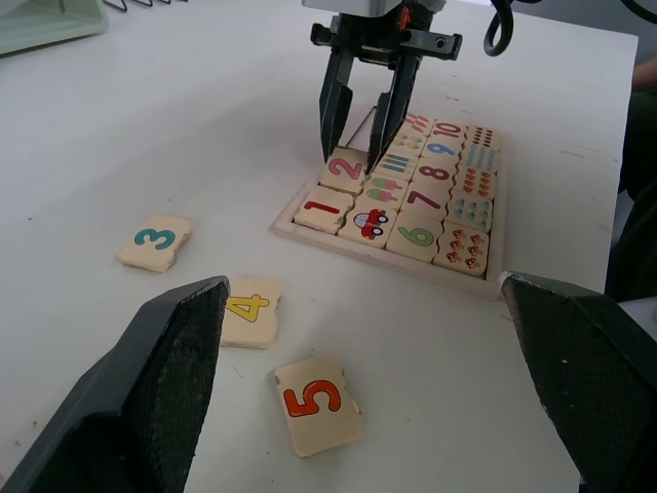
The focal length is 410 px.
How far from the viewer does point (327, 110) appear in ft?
0.866

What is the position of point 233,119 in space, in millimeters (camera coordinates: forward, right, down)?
(332, -79, -103)

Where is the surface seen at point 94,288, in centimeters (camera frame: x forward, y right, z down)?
(19.4, -11.4, 2.1)

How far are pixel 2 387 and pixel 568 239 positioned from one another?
300 millimetres

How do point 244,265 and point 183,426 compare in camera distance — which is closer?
point 183,426

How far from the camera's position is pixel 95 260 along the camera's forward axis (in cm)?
20.7

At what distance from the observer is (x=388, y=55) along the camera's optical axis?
0.807 ft

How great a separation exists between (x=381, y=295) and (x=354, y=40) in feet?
0.502

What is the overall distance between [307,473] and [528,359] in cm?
9.1

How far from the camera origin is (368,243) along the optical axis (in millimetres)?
230

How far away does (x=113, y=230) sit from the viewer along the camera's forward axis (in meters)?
0.224

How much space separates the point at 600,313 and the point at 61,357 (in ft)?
0.620

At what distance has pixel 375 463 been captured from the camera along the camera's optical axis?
0.480 ft

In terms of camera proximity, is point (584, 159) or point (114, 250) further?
point (584, 159)

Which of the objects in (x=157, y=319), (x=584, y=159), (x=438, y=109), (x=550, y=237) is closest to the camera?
(x=157, y=319)

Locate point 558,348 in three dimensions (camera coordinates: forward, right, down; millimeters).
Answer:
(80, 46, 21)

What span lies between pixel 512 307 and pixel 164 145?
0.272 meters

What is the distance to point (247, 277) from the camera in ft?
0.683

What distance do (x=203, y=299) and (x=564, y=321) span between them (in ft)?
0.241

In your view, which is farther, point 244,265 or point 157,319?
point 244,265

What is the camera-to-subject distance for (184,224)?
0.743ft

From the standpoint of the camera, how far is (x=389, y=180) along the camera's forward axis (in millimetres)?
277

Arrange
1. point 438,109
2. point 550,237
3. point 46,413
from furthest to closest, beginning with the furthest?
point 438,109
point 550,237
point 46,413
